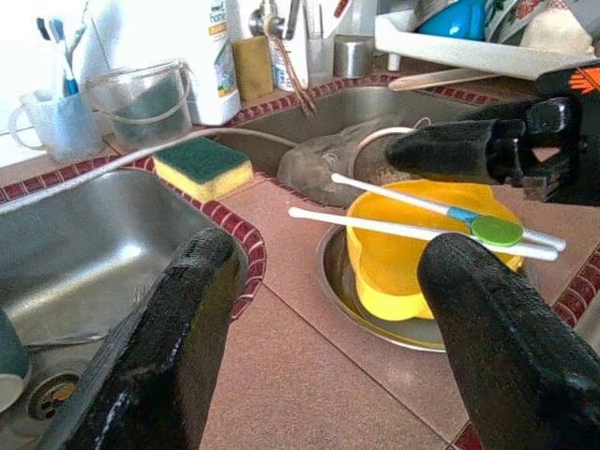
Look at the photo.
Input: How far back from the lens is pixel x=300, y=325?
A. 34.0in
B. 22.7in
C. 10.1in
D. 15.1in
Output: C
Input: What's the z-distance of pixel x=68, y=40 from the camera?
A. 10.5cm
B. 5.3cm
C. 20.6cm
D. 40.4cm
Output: D
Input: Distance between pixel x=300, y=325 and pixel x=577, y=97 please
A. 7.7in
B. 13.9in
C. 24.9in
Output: A
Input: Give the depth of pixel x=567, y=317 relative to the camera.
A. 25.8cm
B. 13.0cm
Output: A
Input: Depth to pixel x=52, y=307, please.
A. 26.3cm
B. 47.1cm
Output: B
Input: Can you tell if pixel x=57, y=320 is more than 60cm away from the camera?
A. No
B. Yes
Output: A
